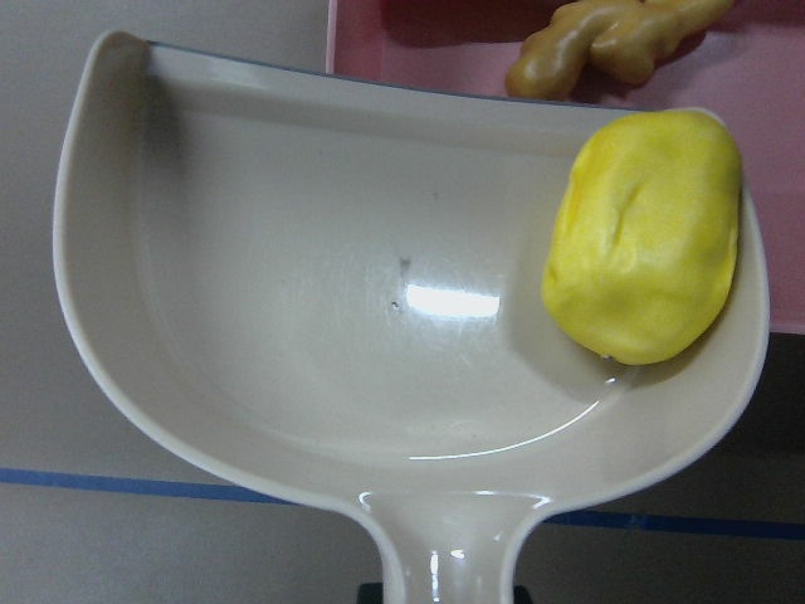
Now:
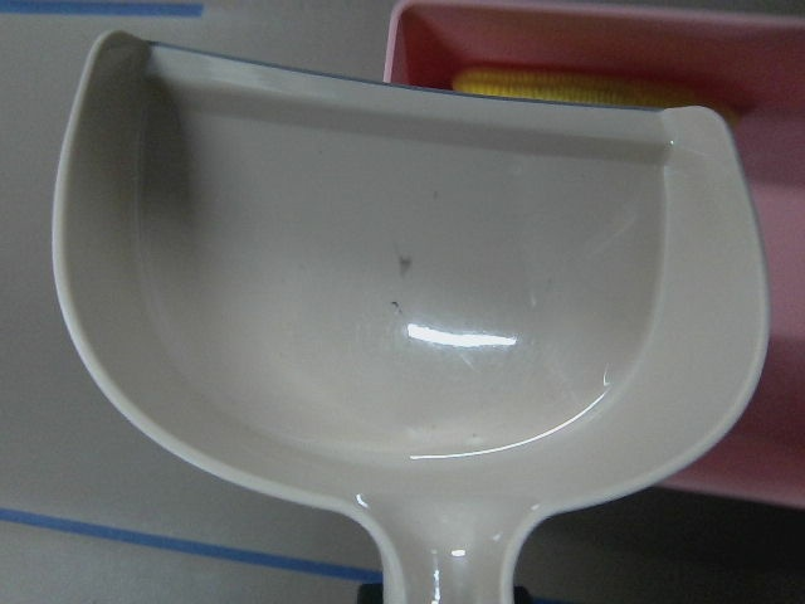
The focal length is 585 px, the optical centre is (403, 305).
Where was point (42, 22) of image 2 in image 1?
out of view
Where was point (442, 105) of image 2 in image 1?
moved
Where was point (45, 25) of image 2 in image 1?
out of view
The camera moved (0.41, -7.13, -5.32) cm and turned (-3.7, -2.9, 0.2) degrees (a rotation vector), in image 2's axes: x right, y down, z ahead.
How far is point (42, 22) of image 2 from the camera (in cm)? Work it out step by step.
In image 1: out of view, so can't triangulate
Depth ≈ 45.3 cm
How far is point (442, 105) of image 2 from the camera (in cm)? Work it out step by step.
In image 1: it moved, so can't triangulate
Depth ≈ 22.1 cm
